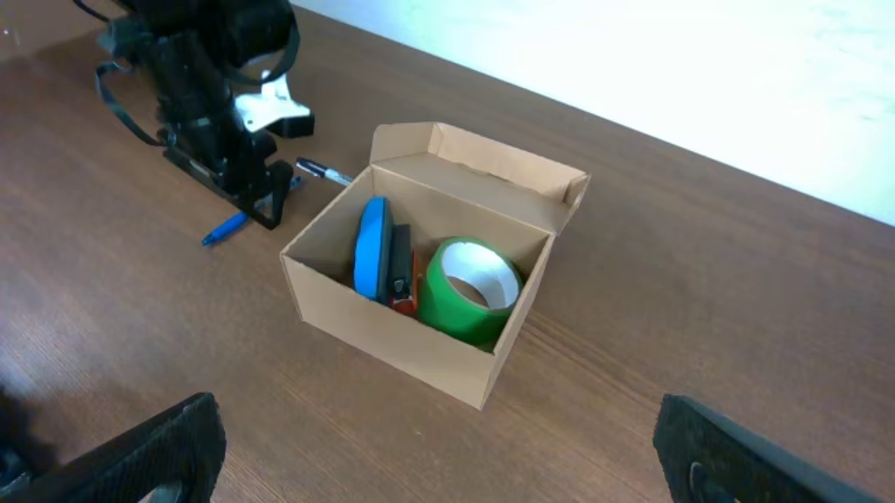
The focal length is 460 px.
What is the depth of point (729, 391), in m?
0.413
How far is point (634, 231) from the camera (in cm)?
54.4
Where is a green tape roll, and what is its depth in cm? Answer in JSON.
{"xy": [467, 260], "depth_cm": 43.9}
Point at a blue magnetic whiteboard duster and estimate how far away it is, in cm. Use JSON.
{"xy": [374, 236], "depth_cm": 41.3}
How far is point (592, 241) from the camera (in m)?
0.531
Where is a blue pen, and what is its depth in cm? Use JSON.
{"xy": [231, 225], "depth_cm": 51.0}
